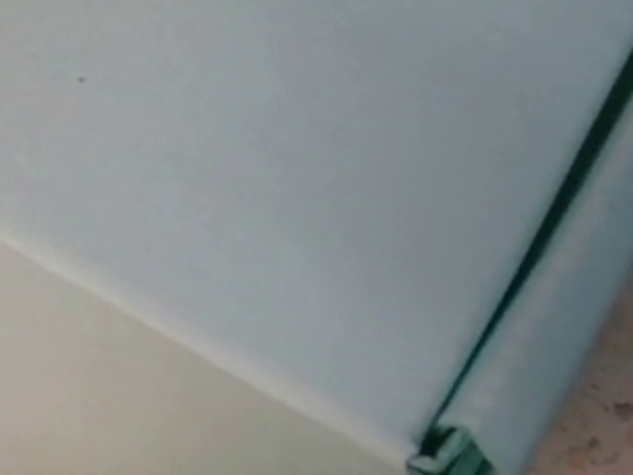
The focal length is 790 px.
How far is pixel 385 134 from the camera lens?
0.067 m

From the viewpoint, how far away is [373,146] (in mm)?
66

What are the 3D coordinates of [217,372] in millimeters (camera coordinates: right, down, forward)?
(-8, 10, 60)

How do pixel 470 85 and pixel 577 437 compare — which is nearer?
pixel 470 85

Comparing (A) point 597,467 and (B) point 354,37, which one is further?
(A) point 597,467

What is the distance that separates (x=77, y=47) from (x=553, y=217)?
1.72 inches

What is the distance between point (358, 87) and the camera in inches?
2.70

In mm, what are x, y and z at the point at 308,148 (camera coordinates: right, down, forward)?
(-1, -7, 66)

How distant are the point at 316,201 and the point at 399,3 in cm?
2.1

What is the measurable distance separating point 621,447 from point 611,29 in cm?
5.2

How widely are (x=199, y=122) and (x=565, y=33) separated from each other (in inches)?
1.28

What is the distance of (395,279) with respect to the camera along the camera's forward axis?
6.1 centimetres

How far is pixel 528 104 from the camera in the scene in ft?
0.221

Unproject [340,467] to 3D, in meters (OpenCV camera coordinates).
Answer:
(0.002, 0.018, 0.060)

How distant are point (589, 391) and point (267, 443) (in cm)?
5.4

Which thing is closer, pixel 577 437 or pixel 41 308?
pixel 41 308

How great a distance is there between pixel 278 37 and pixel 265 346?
29 millimetres

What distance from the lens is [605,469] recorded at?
0.096m

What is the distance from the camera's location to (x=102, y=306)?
63mm

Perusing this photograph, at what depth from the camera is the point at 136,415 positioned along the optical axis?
0.070 meters

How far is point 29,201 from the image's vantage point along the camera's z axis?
6.5 centimetres
